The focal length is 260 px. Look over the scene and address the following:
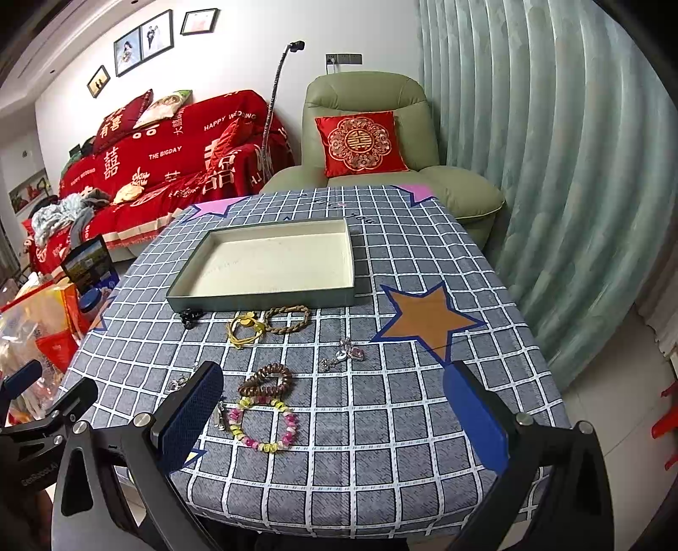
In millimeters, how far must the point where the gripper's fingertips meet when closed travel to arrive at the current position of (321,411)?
150

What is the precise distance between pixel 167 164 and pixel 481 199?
6.440 feet

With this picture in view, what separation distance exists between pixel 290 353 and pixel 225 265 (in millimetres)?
239

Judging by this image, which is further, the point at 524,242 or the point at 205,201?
the point at 205,201

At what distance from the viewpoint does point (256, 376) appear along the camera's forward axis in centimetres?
27.4

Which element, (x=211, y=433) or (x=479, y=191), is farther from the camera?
(x=479, y=191)

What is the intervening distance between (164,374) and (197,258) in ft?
0.797

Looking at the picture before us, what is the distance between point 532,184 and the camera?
0.646 metres

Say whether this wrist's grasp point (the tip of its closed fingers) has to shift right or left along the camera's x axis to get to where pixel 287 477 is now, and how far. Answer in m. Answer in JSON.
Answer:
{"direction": "left", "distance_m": 0.043}

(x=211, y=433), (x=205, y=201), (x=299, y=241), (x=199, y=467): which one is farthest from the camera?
(x=205, y=201)

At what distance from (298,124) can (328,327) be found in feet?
5.810

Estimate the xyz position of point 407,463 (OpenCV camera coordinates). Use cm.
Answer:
(7.1, 16.4, 19.9)

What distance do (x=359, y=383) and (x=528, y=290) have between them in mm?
854

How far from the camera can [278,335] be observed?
12.97 inches

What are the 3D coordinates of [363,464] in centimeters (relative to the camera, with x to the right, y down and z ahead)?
(2.9, 16.4, 20.4)

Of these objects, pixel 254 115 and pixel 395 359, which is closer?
pixel 395 359

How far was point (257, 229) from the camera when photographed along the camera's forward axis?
50.4 centimetres

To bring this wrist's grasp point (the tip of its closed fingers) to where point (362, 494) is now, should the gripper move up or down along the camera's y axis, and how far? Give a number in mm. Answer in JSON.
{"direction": "down", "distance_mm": 146}

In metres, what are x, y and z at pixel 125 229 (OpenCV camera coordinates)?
(-1.246, -0.365, 1.175)

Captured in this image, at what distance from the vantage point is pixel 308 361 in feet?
0.977

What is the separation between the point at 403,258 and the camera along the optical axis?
440 mm

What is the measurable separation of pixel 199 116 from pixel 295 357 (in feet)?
6.155

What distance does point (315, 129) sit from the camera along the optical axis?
122.2cm

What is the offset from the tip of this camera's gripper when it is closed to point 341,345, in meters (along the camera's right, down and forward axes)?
(0.010, 0.031, 0.182)

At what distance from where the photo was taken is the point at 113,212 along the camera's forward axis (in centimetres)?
119.6

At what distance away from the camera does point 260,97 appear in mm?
1416

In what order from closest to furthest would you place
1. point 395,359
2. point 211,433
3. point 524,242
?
point 211,433 < point 395,359 < point 524,242
